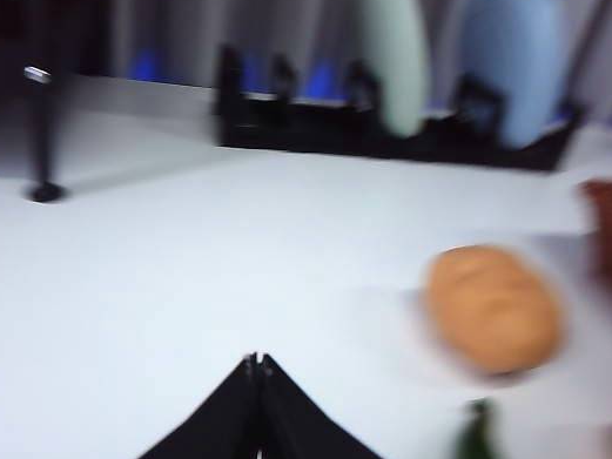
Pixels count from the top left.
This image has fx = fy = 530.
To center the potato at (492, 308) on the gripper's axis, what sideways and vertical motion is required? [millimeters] Right 122 millimeters and down 47 millimeters.
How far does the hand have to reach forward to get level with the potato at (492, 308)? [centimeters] 13.7 centimeters.
